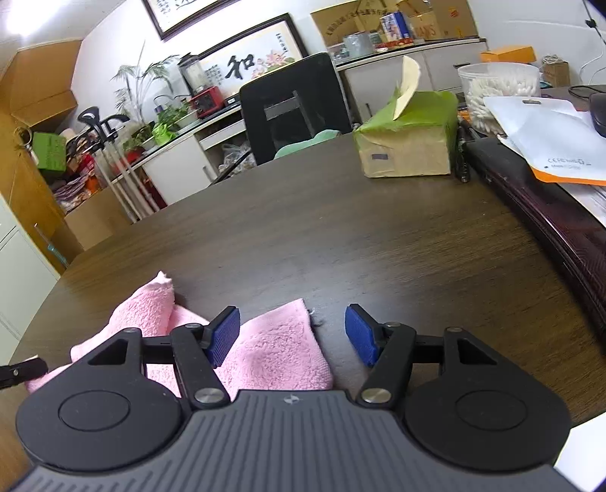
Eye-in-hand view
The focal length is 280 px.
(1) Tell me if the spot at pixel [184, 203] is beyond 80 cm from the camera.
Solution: No
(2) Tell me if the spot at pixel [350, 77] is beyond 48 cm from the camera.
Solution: Yes
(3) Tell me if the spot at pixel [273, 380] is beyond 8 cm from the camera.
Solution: Yes
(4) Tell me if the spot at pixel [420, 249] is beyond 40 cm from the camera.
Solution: No
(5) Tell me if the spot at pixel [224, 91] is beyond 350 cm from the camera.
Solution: No
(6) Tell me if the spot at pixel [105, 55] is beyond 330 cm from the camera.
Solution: No
